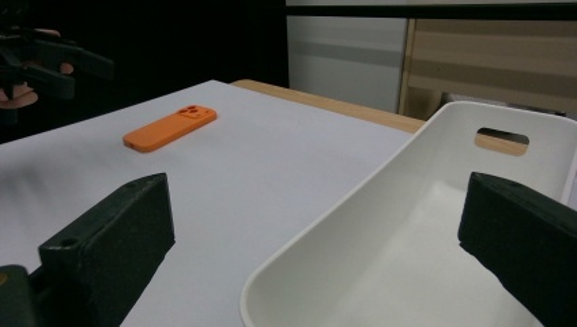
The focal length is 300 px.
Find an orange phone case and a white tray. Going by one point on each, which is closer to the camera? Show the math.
Orange phone case: at (149, 138), depth ~ 45.9 cm
White tray: at (376, 269), depth ~ 23.4 cm
Comparison: 23.4 < 45.9
Answer: white tray
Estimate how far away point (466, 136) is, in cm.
28.3
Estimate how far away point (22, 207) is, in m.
0.34
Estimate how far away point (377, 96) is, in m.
1.58
